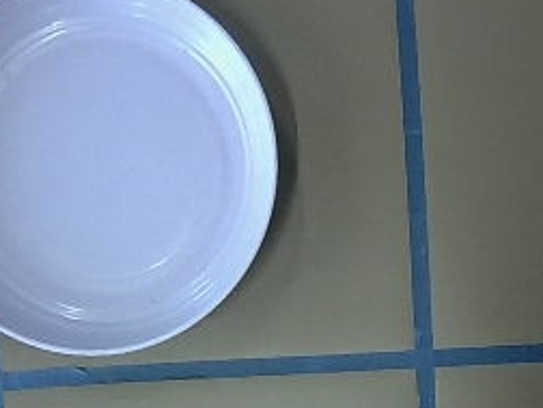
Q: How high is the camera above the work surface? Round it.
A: Around 21 inches
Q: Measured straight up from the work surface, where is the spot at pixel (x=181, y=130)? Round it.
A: Around 0 inches
